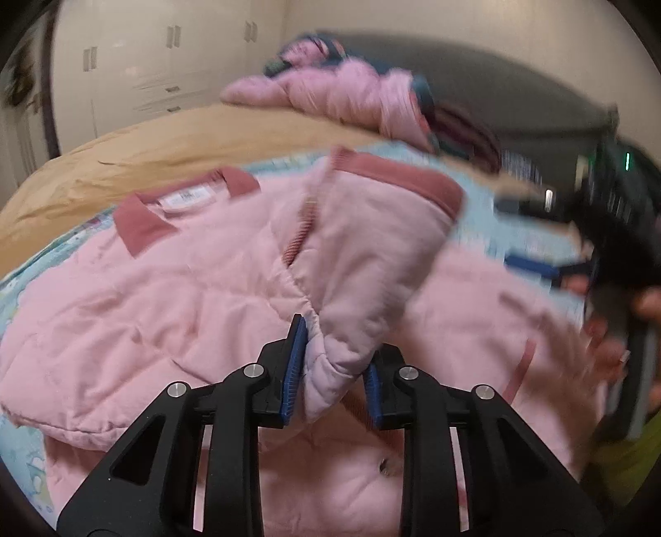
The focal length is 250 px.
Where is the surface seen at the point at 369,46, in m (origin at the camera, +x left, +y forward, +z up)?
(-0.269, 1.251, 1.489)

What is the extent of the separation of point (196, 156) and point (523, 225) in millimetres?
801

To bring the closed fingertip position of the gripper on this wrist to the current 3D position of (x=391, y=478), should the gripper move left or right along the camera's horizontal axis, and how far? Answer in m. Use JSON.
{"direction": "right", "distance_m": 0.039}

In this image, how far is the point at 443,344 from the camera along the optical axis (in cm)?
19.5

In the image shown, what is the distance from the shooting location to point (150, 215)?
10.14 inches

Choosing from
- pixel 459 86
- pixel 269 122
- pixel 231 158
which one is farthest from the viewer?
pixel 459 86

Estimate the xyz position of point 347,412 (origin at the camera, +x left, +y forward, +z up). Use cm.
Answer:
(-1.2, 14.9, -10.0)

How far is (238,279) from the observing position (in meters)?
0.188

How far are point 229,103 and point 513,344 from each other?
1673 millimetres

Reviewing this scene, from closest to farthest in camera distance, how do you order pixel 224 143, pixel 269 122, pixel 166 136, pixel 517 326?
pixel 517 326 → pixel 224 143 → pixel 166 136 → pixel 269 122

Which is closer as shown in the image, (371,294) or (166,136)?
(371,294)

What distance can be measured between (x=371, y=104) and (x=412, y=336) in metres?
0.839

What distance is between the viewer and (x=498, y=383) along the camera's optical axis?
162 millimetres

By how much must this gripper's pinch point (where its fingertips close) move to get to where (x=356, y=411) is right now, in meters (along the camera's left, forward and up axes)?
(-0.018, 0.020, -0.065)

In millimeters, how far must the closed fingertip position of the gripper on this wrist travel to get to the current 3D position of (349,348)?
43

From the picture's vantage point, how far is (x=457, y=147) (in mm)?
745

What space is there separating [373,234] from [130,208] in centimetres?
33.2

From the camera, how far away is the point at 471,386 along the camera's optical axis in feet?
0.535

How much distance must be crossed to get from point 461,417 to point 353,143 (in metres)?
0.768

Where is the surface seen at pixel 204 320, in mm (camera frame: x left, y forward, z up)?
(89, 163, -41)

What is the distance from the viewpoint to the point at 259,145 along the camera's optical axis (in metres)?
0.606

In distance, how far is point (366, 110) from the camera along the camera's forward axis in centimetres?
78.7

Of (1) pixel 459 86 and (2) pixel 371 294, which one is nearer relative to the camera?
(2) pixel 371 294

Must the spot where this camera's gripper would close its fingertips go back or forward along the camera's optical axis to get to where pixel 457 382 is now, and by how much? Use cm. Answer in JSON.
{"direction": "forward", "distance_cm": 3.6}

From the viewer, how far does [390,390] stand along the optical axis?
7.2 cm

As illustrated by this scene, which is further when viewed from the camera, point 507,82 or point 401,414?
point 507,82

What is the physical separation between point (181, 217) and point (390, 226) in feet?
0.986
